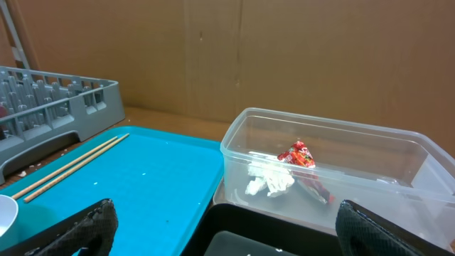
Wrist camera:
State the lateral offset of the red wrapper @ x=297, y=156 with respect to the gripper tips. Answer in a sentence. Measured sideways from the fingers, the position of the red wrapper @ x=297, y=156 is 5.1 inches right.
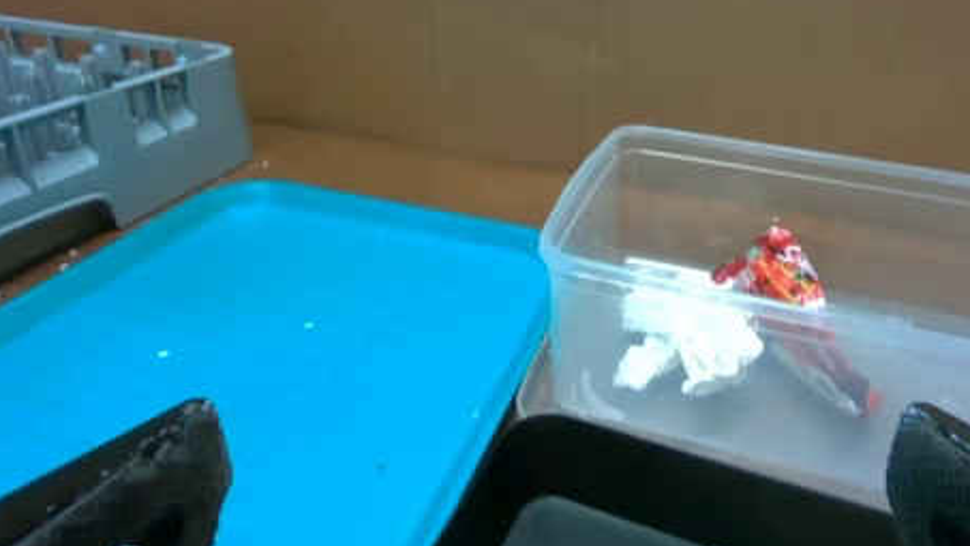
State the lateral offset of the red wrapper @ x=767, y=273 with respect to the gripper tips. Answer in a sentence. Measured sideways from the fingers, the position of the red wrapper @ x=767, y=273 is 5.0 inches right.
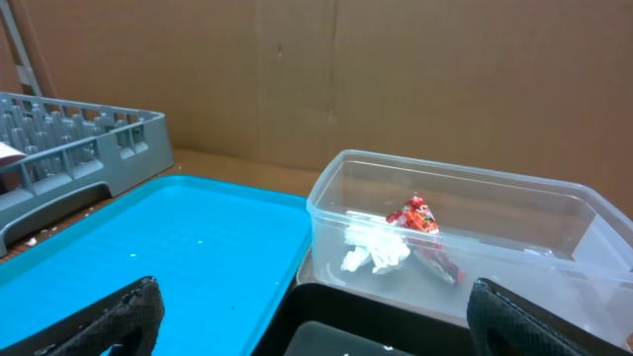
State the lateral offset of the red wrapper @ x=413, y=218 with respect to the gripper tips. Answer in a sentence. Measured sideways from the fingers, the position of the red wrapper @ x=413, y=218 is 5.1 inches right.
